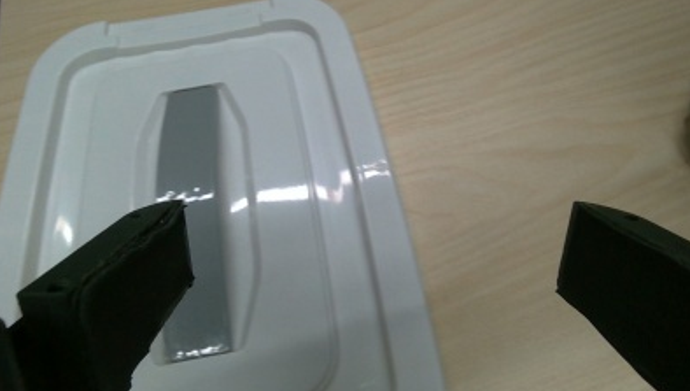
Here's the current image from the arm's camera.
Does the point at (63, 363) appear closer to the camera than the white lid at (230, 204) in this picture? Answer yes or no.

Yes

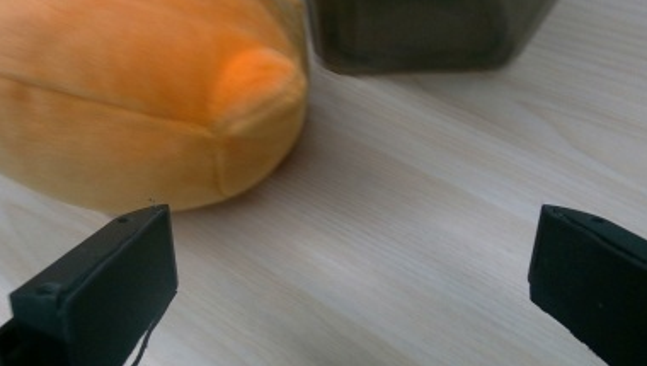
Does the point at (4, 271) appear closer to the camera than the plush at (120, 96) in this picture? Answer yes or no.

No

